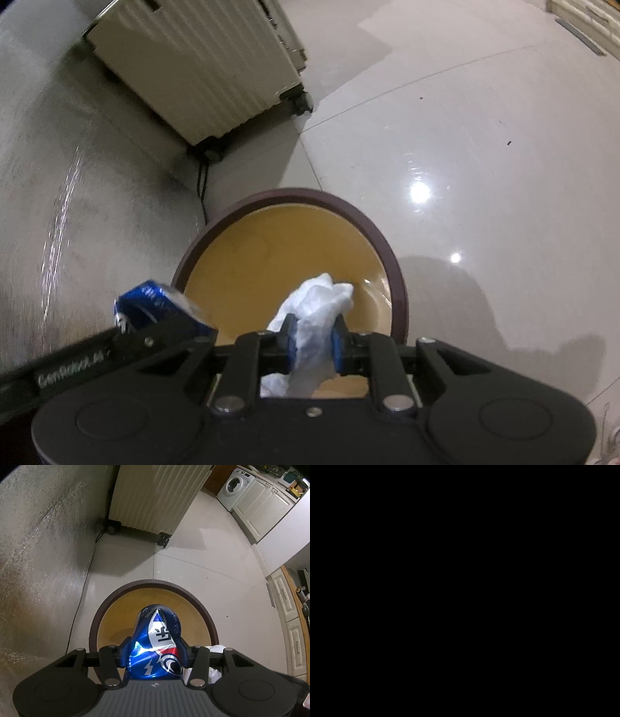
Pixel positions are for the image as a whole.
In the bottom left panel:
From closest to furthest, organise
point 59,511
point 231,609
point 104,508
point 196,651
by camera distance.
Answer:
point 196,651
point 59,511
point 104,508
point 231,609

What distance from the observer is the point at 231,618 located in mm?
690

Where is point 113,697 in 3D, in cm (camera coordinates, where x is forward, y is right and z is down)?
(4.9, -1.7, 3.7)

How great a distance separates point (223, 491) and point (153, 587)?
2.697 metres

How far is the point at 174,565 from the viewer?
0.699m

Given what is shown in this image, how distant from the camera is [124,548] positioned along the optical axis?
639 millimetres

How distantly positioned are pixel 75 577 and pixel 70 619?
0.407 feet

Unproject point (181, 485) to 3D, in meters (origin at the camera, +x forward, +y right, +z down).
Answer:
(0.420, 0.106, -0.489)

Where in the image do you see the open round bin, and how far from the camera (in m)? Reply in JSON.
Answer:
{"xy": [155, 583], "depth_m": 0.283}

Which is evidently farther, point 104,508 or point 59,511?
point 104,508

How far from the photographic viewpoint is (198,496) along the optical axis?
5.008ft

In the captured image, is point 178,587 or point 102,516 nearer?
point 178,587

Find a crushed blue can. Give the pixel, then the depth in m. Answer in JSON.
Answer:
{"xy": [158, 639], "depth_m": 0.125}

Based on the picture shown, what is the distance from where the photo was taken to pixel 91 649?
19.5 cm

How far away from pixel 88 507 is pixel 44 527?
0.227 meters

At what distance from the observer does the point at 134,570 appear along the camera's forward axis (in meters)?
0.606

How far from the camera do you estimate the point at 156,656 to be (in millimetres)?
116

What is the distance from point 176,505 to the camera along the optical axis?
515 millimetres

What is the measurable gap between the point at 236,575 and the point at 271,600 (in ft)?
1.649
